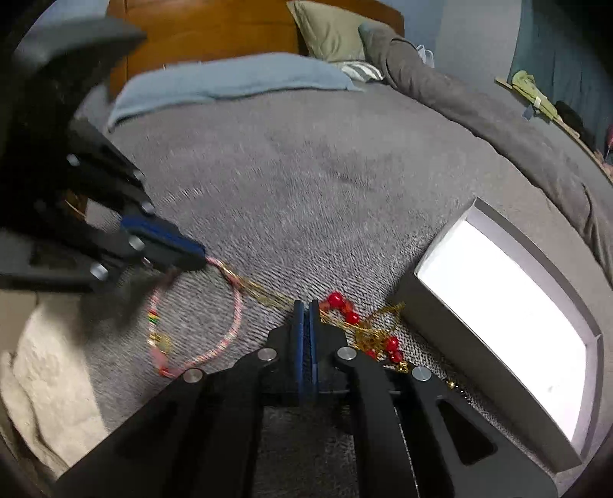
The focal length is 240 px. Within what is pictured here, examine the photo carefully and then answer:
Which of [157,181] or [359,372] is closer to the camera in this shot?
[359,372]

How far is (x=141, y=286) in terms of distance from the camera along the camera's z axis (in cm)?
13.8

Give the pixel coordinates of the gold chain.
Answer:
(264, 294)

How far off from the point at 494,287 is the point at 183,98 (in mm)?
615

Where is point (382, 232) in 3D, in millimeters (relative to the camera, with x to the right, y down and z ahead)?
(70, -16, 201)

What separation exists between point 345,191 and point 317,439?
0.725 feet

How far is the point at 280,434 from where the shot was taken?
0.092 metres

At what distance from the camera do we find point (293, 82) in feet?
1.697

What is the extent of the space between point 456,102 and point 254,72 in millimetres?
660

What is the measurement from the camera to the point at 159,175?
0.715 ft

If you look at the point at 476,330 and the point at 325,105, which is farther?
the point at 325,105

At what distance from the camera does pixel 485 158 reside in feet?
1.361

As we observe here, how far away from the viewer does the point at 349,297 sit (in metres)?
0.148

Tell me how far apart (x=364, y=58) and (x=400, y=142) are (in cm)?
77.8

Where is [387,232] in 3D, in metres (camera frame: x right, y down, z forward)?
(0.075, -0.016, 0.201)

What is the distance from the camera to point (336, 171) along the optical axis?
271mm

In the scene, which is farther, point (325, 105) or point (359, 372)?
point (325, 105)

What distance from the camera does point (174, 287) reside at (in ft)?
0.454
